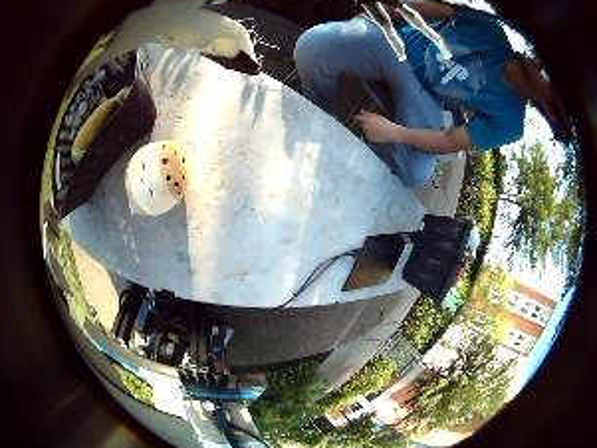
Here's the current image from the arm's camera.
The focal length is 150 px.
### the camera and point (393, 165) more than 96 cm apart?
no

### Not the pixel distance, the real one: how far is point (342, 316) from point (294, 84)?
~232.6 cm

### From this vantage point, how far off is point (233, 131)?
~26.1 cm

### what depth is point (294, 84) at
~66.4 cm

### How far back from the lens is point (225, 191)?
~29.5 cm

### distance from point (233, 131) to point (393, 165)?
~62.2 cm

